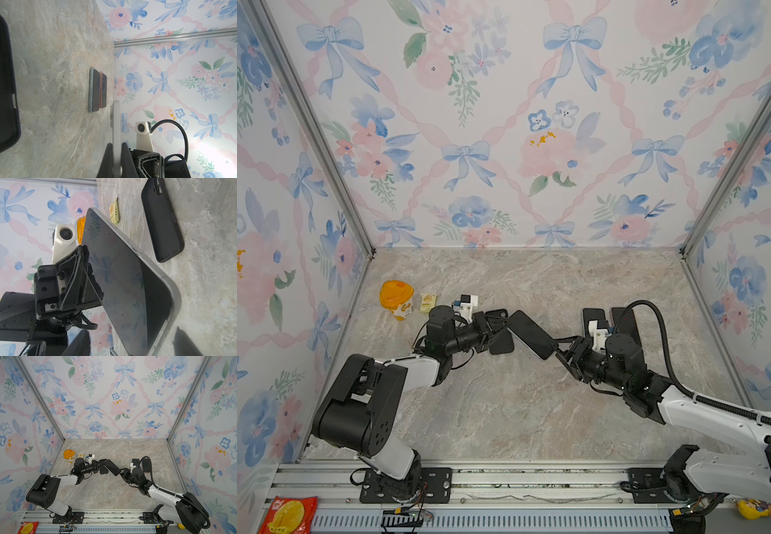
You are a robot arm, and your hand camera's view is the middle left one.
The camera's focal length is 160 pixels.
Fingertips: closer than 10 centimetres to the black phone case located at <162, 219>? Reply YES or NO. NO.
